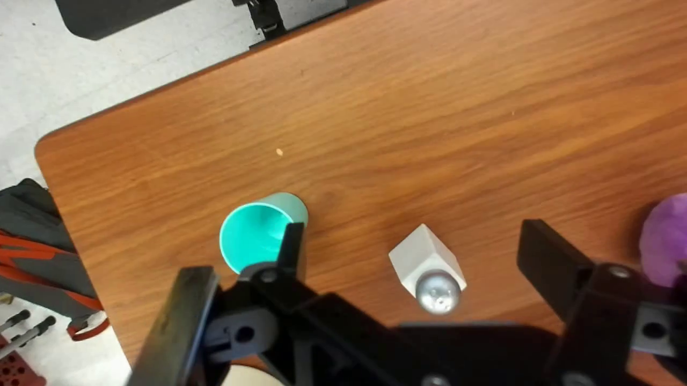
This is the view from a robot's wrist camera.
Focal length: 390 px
Question: Tell me how far into the scene the salt cellar at (x=426, y=258) sits, measured from the camera. (Unit: centimeters) Use a full sentence.
Answer: The camera sees the salt cellar at (x=426, y=258) at a depth of 23.2 centimetres.

Question: Tell me how far into the scene the spot at pixel (x=49, y=313) sits, measured from the camera. (Unit: centimeters) Use a full sentence.
Answer: The camera sees the spot at pixel (x=49, y=313) at a depth of 118.9 centimetres.

Question: Tell me how far into the scene the spot at pixel (x=192, y=119) sits, measured from the camera. (Unit: centimeters) Use a full sentence.
Answer: The camera sees the spot at pixel (x=192, y=119) at a depth of 29.4 centimetres.

Question: Tell me how far into the scene the spot at pixel (x=40, y=369) sits, measured from the camera. (Unit: centimeters) Use a full sentence.
Answer: The camera sees the spot at pixel (x=40, y=369) at a depth of 123.2 centimetres.

Question: Tell me how far into the scene the spot at pixel (x=232, y=135) sits, measured from the camera. (Unit: centimeters) Use a full sentence.
Answer: The camera sees the spot at pixel (x=232, y=135) at a depth of 29.4 centimetres.

Question: Tell me how far into the scene the spot at pixel (x=301, y=94) sits, measured from the camera. (Unit: centimeters) Use a full sentence.
Answer: The camera sees the spot at pixel (x=301, y=94) at a depth of 28.4 centimetres.

Question: Please estimate how far the salt cellar at (x=426, y=258) lies from the spot at pixel (x=355, y=143). (Unit: centimeters) Use a full sentence.
Answer: The Euclidean distance from the salt cellar at (x=426, y=258) to the spot at pixel (x=355, y=143) measures 10.1 centimetres.

